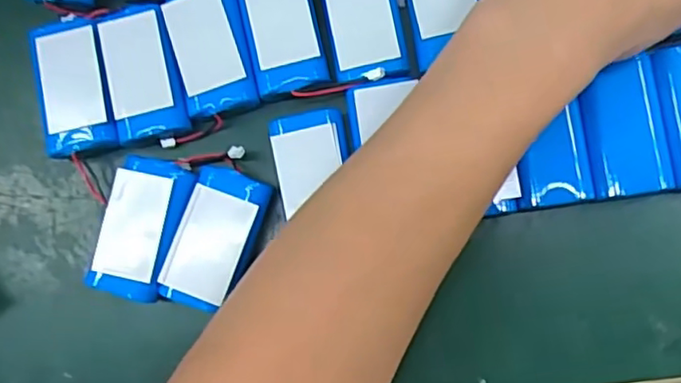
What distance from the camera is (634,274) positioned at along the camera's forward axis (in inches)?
11.67

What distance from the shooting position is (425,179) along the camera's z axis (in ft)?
0.775

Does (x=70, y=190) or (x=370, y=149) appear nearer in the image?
(x=370, y=149)

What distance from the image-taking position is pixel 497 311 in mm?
305

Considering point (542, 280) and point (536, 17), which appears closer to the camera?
point (536, 17)

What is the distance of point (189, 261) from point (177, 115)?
0.241 ft

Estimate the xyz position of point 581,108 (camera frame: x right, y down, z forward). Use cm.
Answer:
(11.6, -4.0, 29.5)

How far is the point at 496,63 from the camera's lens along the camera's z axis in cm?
23.5

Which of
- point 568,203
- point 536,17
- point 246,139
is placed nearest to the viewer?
point 536,17

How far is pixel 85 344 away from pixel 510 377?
0.214 meters

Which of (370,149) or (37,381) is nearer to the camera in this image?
(370,149)

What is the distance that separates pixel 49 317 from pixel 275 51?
0.177m

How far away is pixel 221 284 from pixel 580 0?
199mm

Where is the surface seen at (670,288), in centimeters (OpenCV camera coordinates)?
(15.7, 4.6, 29.4)

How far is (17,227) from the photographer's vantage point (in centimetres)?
32.7

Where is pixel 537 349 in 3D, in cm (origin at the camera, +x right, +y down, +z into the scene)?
(9.6, 7.7, 30.3)

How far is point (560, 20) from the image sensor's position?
0.789 feet

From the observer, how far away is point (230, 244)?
11.78 inches

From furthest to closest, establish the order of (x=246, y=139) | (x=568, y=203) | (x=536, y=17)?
(x=246, y=139)
(x=568, y=203)
(x=536, y=17)

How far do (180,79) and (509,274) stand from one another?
189mm

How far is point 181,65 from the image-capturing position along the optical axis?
1.025 feet

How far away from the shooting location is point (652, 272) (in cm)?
29.5

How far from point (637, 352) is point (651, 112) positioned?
0.373 ft
